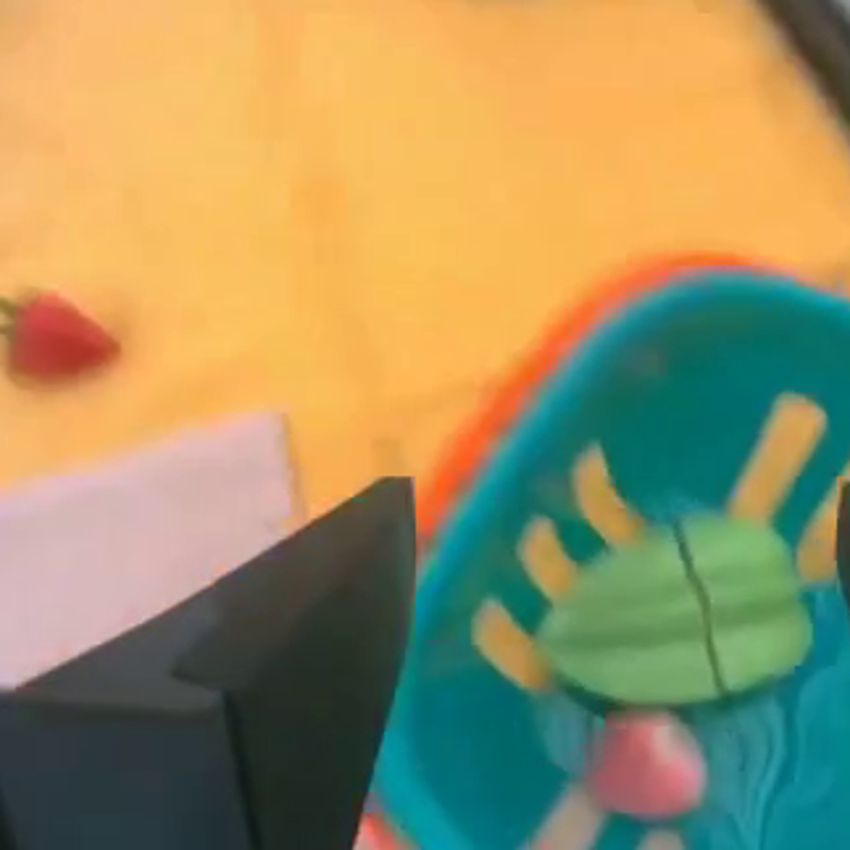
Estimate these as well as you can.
Is it true or false that the strawberry at x=56, y=332 lies on the side of the green leafy toy at x=680, y=609 opposite the left? Answer: false
After a pan to centre the green leafy toy at x=680, y=609 that stops halfway, on which side of centre does the green leafy toy at x=680, y=609 remain, left or right? Answer: right
